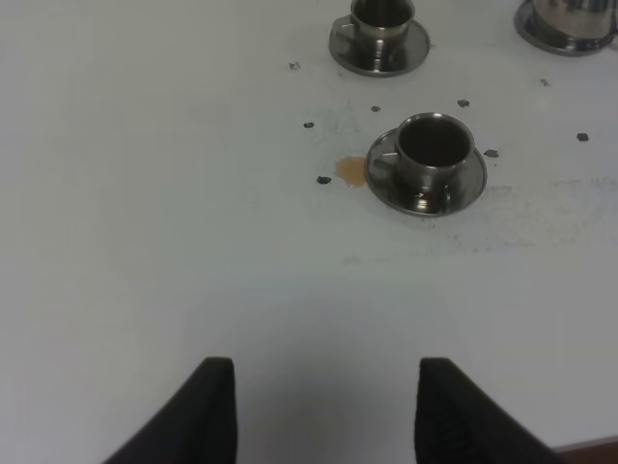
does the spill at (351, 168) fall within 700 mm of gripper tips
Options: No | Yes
Yes

